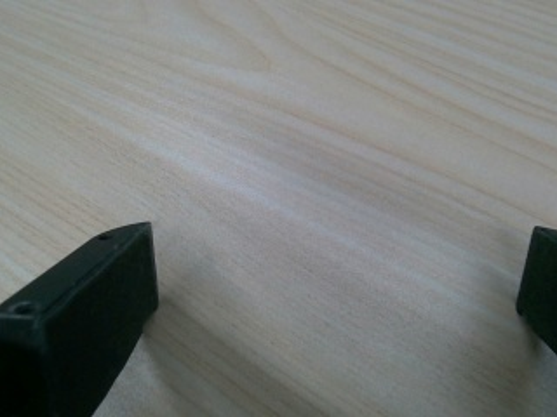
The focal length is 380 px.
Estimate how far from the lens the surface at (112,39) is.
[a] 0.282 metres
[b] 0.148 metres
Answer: b
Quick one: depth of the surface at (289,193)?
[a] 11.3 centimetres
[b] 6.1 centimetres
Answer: a
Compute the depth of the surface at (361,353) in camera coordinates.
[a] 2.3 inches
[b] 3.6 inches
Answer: b
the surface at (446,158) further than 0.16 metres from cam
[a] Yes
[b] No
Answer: b
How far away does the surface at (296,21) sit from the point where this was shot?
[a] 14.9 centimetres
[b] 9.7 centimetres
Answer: a
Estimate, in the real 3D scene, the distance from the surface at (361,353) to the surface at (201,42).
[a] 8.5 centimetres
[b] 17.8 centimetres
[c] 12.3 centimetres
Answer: c
